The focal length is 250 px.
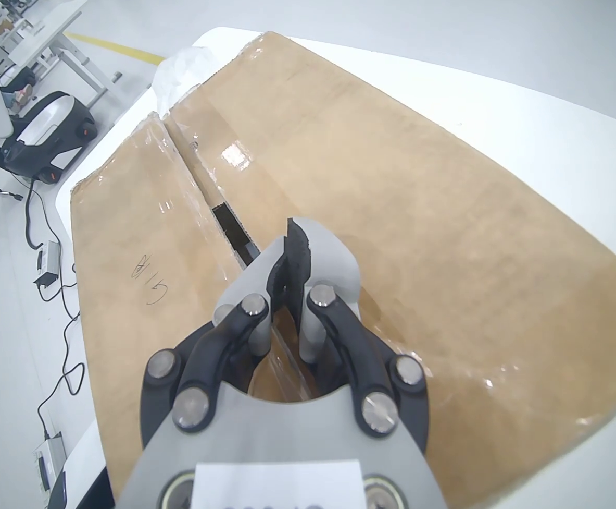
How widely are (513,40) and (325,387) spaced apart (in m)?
1.677

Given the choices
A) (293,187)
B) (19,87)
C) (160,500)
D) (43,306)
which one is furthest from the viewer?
(19,87)

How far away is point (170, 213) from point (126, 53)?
3117mm

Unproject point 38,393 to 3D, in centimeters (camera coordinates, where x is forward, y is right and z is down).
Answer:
(107.1, -132.3, 69.3)

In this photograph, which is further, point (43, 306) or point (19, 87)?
point (19, 87)

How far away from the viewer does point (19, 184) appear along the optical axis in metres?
1.764

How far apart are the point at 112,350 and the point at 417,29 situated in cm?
175.2

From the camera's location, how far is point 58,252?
1352mm

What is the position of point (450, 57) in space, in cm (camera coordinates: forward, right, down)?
(109.4, 66.4, -91.3)

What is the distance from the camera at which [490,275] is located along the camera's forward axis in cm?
10.0

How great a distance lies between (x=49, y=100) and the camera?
146.5 cm

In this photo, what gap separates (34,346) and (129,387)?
1.776 m

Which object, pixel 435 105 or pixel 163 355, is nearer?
pixel 163 355

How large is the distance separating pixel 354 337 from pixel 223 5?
283.9 centimetres

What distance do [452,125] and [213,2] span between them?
9.162 feet

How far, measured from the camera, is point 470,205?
11.0cm

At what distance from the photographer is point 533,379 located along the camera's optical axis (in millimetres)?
87

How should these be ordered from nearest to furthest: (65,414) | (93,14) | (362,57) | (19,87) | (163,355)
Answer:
(163,355) → (362,57) → (65,414) → (19,87) → (93,14)

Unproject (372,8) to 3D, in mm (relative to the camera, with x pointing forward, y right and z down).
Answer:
(1339, 386, -1446)

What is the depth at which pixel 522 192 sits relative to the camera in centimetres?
10.5

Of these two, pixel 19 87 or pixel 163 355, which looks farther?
pixel 19 87

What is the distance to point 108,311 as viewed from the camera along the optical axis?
14.4 centimetres

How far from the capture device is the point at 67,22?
1.127m
